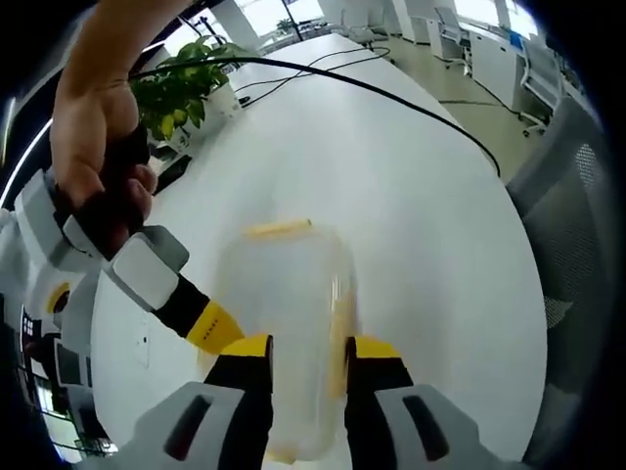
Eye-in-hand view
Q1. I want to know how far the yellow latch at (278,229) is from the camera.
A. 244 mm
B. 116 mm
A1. A

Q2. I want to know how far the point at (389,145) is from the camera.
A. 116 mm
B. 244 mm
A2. B

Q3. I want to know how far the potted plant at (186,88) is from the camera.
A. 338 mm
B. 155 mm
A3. A

